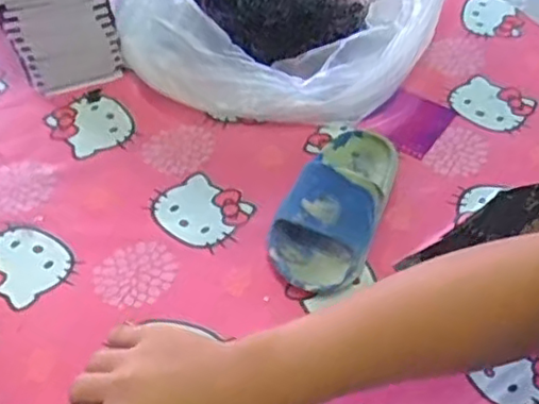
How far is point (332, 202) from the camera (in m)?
0.56
